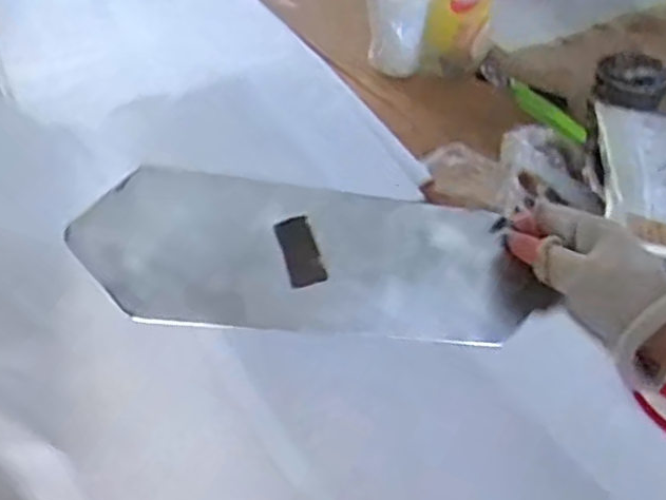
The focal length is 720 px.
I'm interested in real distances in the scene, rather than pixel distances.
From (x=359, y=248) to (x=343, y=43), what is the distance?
2.143 ft

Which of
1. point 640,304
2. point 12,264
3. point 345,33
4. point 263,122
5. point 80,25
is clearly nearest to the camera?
point 12,264

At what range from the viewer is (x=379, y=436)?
538 mm

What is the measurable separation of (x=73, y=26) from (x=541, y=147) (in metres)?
0.610

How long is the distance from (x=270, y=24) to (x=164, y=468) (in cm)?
63.1

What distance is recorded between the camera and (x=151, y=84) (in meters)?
0.798

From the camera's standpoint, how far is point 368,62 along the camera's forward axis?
1039 mm

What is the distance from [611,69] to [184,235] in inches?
45.06

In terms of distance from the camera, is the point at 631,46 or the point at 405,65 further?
the point at 631,46

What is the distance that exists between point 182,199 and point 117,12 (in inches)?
23.85

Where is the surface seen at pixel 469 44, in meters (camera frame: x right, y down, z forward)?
(0.201, -0.303, 1.067)

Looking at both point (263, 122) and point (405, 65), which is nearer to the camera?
point (263, 122)

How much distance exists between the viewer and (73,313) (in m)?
0.538

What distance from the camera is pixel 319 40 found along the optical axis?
1.106m

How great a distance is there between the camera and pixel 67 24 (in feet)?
3.045

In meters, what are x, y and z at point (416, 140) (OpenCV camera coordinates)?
(0.110, -0.144, 0.949)

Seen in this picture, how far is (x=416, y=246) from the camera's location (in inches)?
19.86

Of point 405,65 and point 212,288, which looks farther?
point 405,65

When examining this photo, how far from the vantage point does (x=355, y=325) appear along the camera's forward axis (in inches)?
18.68

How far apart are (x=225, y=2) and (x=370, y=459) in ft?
2.201

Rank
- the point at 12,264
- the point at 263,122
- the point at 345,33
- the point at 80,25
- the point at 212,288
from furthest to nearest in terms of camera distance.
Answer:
1. the point at 345,33
2. the point at 80,25
3. the point at 263,122
4. the point at 12,264
5. the point at 212,288

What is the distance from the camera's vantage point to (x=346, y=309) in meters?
0.477

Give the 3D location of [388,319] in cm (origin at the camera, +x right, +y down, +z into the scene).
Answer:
(3.8, 4.7, 48.9)
